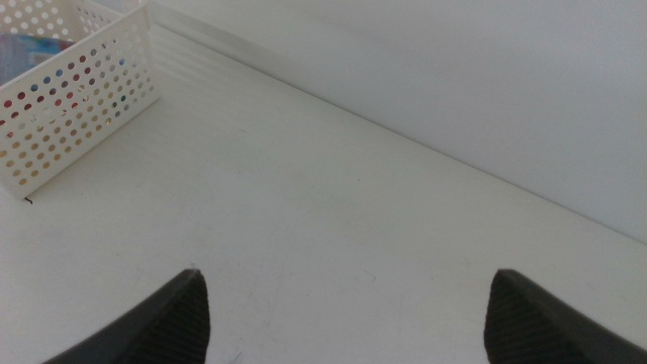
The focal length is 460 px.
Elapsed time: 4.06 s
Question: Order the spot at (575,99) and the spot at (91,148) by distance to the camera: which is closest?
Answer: The spot at (575,99).

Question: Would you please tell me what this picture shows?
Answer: A mostly bare, pale surface beside a plain wall, with part of a white perforated basket at the upper left and two dark gripper fingers at the bottom.

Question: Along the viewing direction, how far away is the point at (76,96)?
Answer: 53.1cm.

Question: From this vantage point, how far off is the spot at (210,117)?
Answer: 64.2cm.

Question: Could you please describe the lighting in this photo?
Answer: The lighting is dim and soft, giving the scene a greyish look.

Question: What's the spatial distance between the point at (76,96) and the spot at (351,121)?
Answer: 35.0cm.

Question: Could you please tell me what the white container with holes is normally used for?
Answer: Holding or storing items

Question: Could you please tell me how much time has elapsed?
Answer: 4.06 seconds

